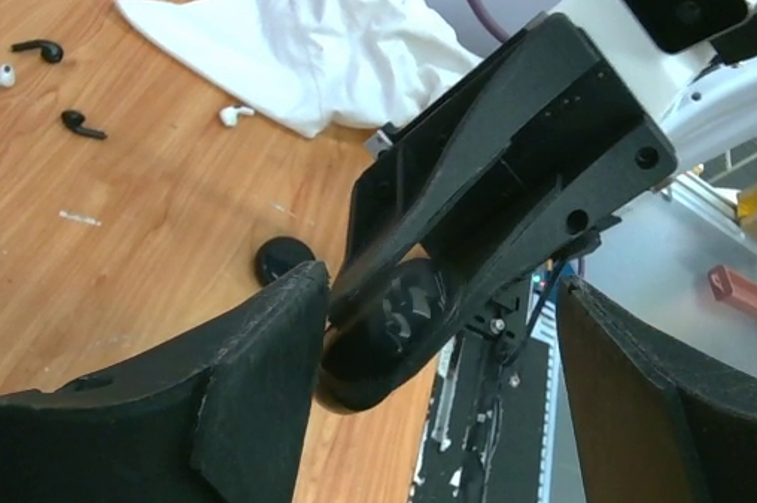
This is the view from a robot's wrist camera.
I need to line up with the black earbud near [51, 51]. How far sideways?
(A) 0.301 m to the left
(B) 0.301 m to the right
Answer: A
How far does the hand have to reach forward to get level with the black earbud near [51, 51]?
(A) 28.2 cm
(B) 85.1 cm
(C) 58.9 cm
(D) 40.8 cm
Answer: A
